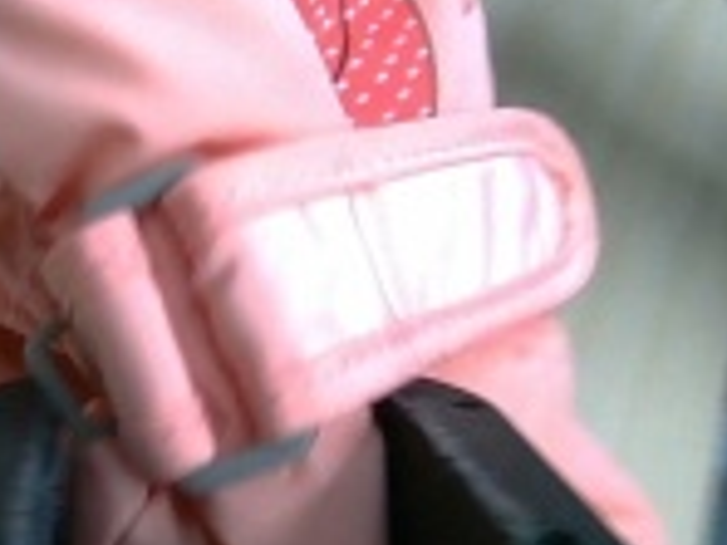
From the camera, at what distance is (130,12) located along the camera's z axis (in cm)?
9.5

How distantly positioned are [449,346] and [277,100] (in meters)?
0.03

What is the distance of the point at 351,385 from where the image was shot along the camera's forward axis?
92 mm

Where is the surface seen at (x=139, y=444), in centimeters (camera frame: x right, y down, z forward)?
(-1.8, 1.4, 8.7)

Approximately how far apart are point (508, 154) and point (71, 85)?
1.81 inches

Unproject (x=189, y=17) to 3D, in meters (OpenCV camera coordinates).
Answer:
(-0.016, -0.023, 0.099)

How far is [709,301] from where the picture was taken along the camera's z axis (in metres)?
0.35

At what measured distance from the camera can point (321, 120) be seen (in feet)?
0.36

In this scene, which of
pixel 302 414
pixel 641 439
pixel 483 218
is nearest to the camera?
pixel 302 414

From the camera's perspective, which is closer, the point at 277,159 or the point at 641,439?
the point at 277,159

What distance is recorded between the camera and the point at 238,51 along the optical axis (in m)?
0.10

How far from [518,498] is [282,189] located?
3.2cm

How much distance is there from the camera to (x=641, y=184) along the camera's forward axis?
13.95 inches

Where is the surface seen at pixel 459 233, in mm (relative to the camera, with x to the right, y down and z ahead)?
(8, -3, 105)

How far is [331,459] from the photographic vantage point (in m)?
0.09

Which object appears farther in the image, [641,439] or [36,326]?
[641,439]

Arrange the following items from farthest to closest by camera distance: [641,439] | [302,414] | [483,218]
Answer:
[641,439] → [483,218] → [302,414]

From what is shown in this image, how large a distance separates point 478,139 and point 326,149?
0.02m

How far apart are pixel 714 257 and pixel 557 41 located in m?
0.08

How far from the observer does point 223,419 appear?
8.8 cm

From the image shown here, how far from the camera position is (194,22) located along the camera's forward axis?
99mm

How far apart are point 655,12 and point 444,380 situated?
342mm
